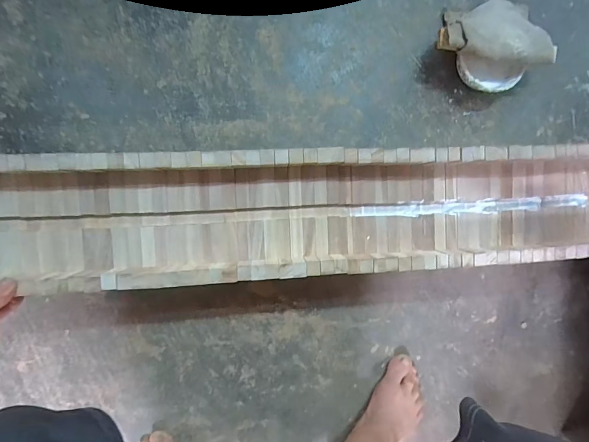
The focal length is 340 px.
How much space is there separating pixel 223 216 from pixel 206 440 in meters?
0.399

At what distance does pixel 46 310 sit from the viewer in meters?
0.559

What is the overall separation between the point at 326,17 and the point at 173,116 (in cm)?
29.2

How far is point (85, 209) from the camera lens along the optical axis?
17.55 inches

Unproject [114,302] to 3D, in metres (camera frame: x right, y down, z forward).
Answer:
(-0.290, 0.132, 0.567)

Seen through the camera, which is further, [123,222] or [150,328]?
[150,328]

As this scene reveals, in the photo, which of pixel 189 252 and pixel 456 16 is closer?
pixel 189 252

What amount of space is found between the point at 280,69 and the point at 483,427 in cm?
53.4

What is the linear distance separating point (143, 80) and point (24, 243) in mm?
281

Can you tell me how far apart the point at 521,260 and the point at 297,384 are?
40.6 centimetres

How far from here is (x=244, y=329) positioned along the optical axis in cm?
58.3

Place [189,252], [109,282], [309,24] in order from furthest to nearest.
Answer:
[309,24] → [189,252] → [109,282]

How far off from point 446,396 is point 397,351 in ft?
0.428

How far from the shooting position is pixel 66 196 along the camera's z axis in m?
0.440

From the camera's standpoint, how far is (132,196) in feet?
1.467

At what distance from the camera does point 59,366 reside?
56.3 cm

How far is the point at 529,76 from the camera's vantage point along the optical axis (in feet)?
1.945

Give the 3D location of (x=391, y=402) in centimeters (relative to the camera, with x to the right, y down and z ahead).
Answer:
(16.6, 31.1, 58.4)

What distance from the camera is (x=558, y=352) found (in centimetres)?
63.9

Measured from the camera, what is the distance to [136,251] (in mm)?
452

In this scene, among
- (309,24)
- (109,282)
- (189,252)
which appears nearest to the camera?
(109,282)

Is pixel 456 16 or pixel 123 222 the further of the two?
pixel 456 16

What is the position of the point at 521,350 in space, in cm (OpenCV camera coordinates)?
(42.8, 24.4, 63.4)
